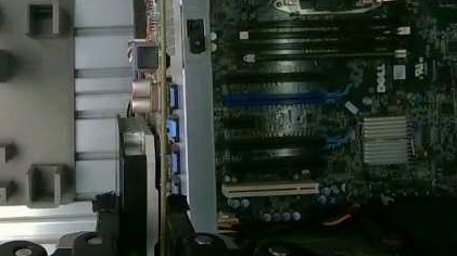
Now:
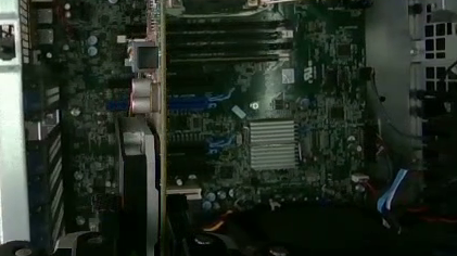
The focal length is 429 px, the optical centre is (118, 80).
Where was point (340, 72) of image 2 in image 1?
[451, 68]
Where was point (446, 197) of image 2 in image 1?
out of view
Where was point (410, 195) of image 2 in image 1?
out of view
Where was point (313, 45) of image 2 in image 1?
[424, 41]
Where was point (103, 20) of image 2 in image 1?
[220, 16]
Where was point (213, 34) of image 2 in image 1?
[327, 30]
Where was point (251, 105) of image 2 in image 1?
[363, 101]
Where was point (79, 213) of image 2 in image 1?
hidden
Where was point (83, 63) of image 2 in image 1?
hidden
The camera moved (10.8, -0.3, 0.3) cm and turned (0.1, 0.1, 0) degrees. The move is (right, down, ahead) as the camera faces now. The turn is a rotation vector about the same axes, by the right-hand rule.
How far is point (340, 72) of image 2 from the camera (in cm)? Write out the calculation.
Same point in image 1: (451, 68)
Lens distortion: too large to triangulate
Estimated depth ~ 39.9 cm
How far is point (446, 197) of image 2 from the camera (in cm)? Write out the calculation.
Same point in image 1: out of view, so can't triangulate
Estimated depth ~ 34.1 cm
